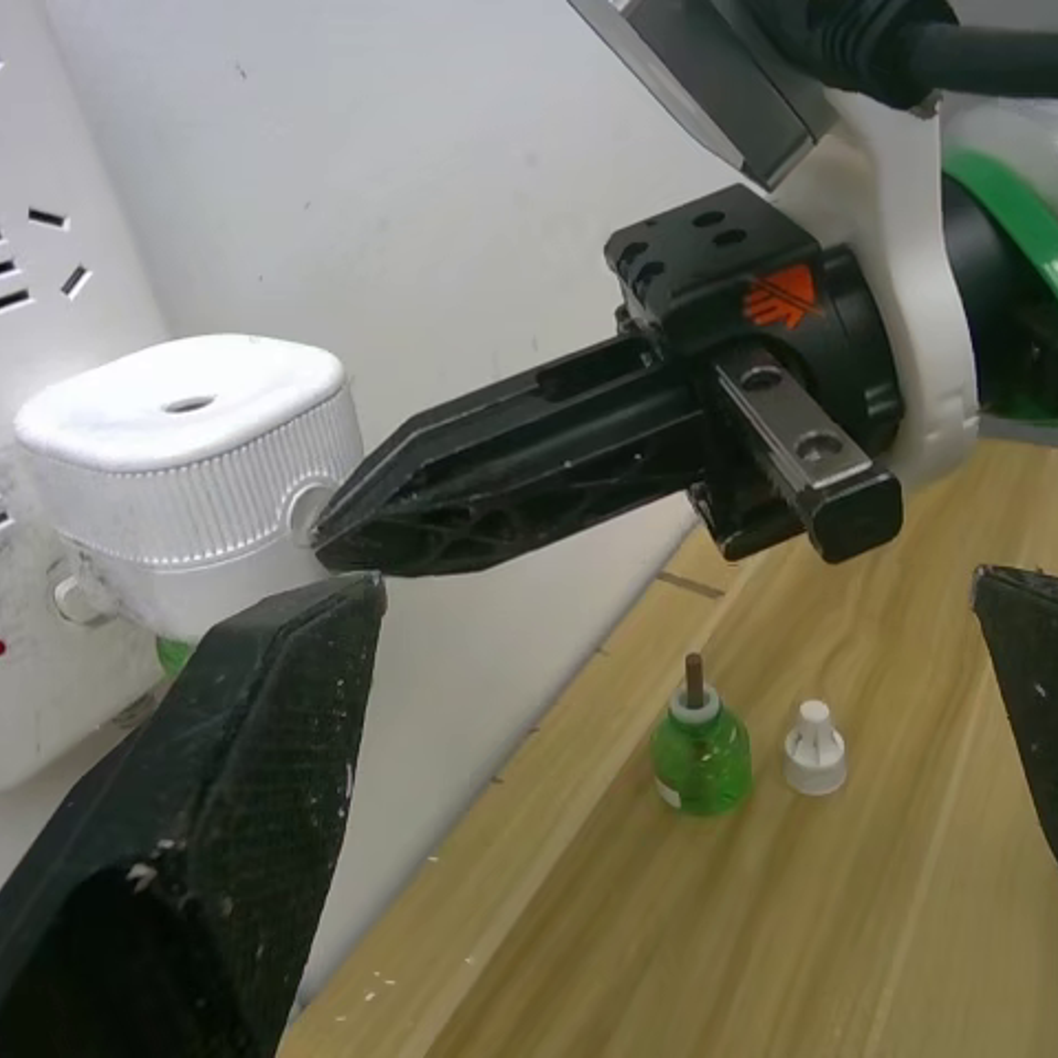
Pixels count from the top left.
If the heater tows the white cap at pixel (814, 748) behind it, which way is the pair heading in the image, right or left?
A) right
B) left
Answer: B
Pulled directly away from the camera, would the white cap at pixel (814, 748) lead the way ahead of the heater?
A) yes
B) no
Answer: A
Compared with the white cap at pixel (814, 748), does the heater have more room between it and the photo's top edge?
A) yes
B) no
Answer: B
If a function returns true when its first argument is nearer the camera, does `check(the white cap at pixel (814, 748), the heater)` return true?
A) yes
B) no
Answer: B
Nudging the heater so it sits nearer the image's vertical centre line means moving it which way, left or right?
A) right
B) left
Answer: A
